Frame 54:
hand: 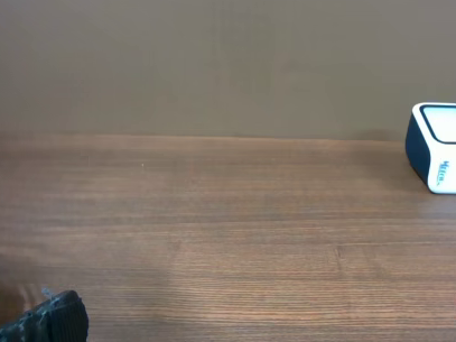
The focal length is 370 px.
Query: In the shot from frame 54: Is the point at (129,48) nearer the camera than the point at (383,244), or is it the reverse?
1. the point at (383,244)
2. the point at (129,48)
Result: 1
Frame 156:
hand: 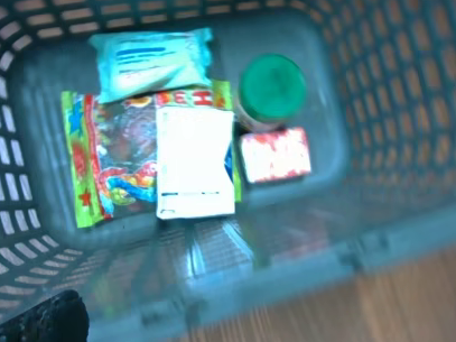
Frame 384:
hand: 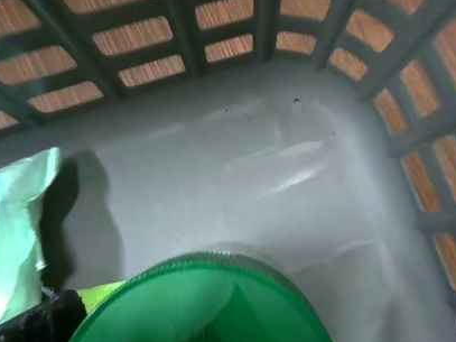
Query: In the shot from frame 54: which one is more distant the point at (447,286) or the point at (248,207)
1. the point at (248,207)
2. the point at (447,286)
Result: 1
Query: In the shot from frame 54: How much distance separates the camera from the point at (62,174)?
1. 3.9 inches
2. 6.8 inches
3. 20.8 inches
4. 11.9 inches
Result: 3
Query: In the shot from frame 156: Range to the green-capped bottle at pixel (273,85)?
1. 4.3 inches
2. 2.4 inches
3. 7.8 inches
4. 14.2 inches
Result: 4
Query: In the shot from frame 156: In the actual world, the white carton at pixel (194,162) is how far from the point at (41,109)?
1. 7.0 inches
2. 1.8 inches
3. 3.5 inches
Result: 1
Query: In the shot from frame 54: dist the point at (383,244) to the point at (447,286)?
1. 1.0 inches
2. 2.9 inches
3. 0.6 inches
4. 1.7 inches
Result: 2
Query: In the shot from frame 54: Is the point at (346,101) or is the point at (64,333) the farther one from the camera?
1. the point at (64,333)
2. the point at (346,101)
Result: 2
